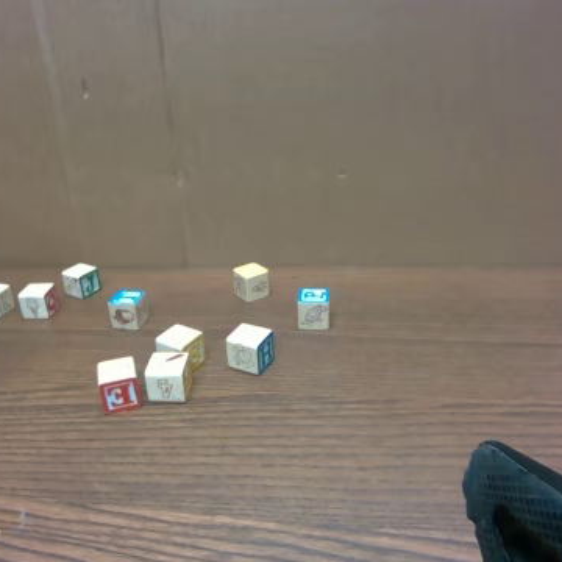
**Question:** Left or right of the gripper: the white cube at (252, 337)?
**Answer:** Right

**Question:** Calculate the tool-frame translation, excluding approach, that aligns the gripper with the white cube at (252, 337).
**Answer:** Right: 21 millimetres and down: 154 millimetres

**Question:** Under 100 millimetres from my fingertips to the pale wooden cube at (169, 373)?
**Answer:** No

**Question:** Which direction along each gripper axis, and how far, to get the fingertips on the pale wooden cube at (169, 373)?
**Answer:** Left: 45 millimetres, down: 160 millimetres and forward: 257 millimetres

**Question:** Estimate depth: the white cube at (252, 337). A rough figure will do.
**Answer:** Around 433 millimetres

